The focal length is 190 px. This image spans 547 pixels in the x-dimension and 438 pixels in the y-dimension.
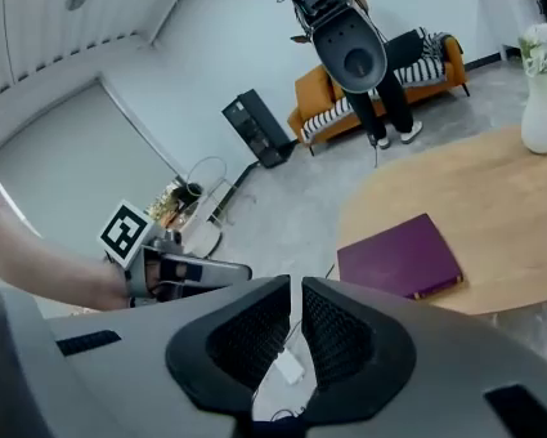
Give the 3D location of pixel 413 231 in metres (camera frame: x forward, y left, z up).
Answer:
(0.349, -0.287, -0.035)

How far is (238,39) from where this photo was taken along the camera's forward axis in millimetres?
1763

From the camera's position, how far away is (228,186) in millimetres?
2939

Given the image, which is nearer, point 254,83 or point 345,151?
point 345,151

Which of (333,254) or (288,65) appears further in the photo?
(288,65)

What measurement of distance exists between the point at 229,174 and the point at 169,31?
7.793 feet

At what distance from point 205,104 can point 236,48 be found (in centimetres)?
103.0

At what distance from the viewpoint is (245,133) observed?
2.407 m

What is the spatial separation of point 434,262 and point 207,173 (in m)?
2.830

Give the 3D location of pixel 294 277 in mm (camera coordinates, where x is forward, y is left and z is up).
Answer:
(1183, -120, -356)

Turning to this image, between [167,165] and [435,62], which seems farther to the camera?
[167,165]

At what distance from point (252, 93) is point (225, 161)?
114.8 cm

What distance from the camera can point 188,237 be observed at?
1990 mm

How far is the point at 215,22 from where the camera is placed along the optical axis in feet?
5.445

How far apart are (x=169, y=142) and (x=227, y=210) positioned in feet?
3.957

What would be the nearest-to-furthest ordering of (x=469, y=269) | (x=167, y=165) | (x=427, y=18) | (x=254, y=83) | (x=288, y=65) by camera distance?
1. (x=469, y=269)
2. (x=427, y=18)
3. (x=288, y=65)
4. (x=254, y=83)
5. (x=167, y=165)

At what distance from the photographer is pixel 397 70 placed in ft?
4.145

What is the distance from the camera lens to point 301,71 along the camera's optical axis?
1844 mm

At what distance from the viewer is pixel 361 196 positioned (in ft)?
1.897

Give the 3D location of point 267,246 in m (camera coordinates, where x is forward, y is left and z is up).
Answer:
(1.562, 0.052, -0.219)

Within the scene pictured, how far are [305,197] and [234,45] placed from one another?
6.868ft

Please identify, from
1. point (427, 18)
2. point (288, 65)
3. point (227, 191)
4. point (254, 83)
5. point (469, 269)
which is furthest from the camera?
point (227, 191)

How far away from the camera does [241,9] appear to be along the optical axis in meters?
1.472
